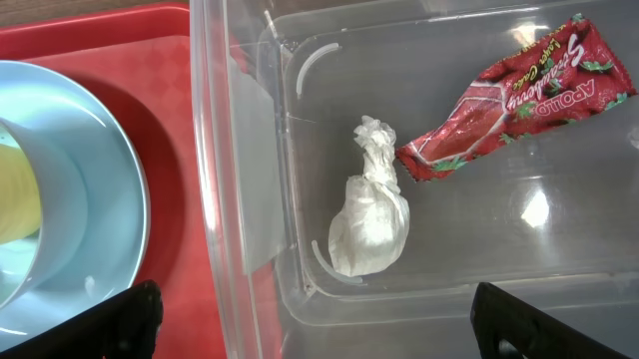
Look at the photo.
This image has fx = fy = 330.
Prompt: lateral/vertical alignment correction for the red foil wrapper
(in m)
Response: 0.109 metres to the right, 0.038 metres up.

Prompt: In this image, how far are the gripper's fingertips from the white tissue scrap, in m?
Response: 0.074 metres.

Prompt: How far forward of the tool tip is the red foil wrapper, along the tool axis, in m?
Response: 0.114 metres.

